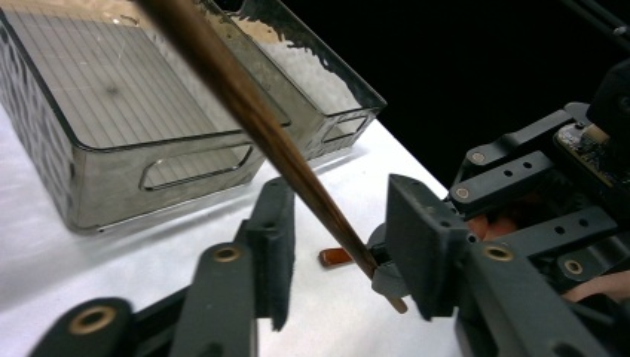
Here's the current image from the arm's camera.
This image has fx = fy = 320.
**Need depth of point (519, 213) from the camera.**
15.4 centimetres

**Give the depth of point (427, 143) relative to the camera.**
108.3 centimetres

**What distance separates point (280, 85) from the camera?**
31.8 centimetres

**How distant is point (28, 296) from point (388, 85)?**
108.5 centimetres

